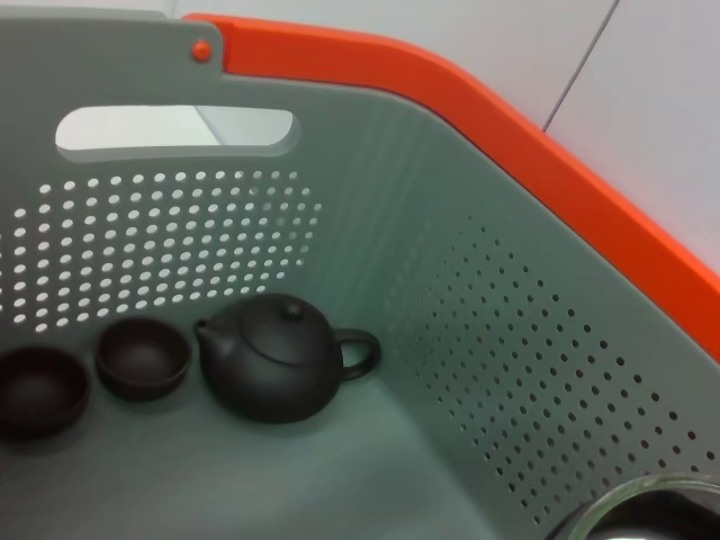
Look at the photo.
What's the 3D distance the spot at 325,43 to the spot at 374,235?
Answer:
0.119 metres.
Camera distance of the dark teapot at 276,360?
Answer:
0.351 metres.
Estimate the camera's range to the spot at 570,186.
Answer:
0.303 metres.
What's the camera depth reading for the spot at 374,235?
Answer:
0.397 metres.
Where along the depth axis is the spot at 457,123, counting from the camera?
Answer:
0.342 metres.
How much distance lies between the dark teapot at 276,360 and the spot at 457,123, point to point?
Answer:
0.152 metres.
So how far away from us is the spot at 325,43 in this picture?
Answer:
0.315 metres.
